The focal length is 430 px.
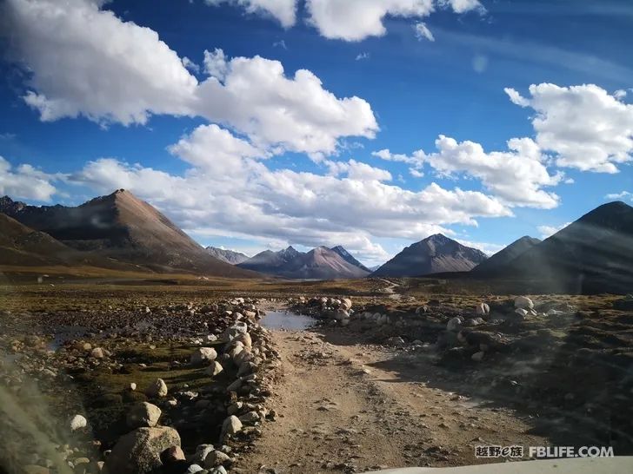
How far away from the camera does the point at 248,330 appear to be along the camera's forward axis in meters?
28.8

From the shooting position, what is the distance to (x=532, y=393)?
14594 mm

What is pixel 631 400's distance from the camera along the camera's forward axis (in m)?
12.4

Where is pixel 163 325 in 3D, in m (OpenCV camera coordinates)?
(-12.34, 7.17, 34.47)

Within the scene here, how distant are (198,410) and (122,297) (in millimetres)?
60852

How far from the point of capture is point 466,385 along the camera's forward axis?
16.3 m

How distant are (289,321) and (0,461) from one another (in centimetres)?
3470

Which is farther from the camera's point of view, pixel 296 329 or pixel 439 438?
pixel 296 329

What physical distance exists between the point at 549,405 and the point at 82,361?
1932 centimetres

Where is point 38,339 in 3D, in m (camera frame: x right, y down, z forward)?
(-16.91, 6.27, 26.08)

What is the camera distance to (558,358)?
55.2 feet

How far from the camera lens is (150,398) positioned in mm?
15273

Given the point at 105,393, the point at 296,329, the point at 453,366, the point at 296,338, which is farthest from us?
the point at 296,329

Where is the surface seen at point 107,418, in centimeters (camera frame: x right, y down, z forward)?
(-664, 576, 1361)

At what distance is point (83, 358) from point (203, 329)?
11.7 m

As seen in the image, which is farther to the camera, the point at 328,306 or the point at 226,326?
the point at 328,306

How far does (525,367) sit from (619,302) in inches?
1020

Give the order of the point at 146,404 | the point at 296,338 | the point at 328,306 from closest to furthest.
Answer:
the point at 146,404
the point at 296,338
the point at 328,306

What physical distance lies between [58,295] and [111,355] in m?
55.5

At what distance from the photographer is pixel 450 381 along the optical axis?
17.1 meters

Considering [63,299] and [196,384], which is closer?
[196,384]

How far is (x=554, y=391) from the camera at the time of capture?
14.4m

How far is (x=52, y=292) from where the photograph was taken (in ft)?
248
